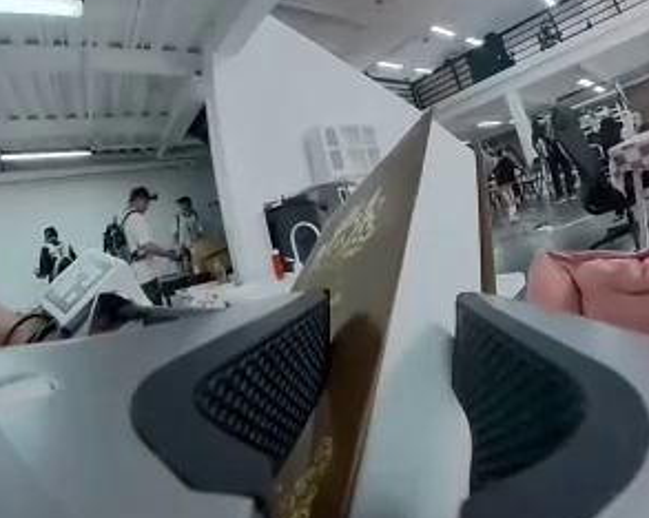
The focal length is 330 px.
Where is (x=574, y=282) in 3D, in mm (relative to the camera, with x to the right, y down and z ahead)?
(630, 106, 749)

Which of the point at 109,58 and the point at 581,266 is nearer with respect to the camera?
the point at 581,266

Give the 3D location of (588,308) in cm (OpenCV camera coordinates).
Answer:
(63.3, 17.4, 71.2)

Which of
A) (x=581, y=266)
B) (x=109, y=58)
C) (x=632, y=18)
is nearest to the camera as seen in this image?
(x=581, y=266)

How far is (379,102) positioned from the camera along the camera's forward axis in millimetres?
4592

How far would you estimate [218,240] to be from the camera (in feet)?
12.612

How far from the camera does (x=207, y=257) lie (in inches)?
145.29

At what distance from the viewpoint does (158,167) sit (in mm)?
5081

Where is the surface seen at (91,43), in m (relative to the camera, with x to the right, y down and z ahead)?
(-2.058, -1.564, 2.211)

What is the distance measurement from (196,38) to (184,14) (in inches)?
15.82

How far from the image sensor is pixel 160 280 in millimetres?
3390

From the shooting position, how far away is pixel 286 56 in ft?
11.804

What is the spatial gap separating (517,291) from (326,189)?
5.795 feet

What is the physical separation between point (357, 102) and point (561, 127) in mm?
3071

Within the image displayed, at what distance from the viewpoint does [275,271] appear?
95.59 inches

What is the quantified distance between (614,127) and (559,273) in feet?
17.988

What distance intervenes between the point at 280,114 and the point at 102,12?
6.721 feet

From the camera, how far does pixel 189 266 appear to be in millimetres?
3623

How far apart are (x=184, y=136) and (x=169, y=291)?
2.303m

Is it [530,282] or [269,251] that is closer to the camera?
[530,282]

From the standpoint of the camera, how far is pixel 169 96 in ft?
11.804

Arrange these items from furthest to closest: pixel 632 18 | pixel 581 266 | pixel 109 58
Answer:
1. pixel 632 18
2. pixel 109 58
3. pixel 581 266

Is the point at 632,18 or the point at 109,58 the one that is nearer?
the point at 109,58
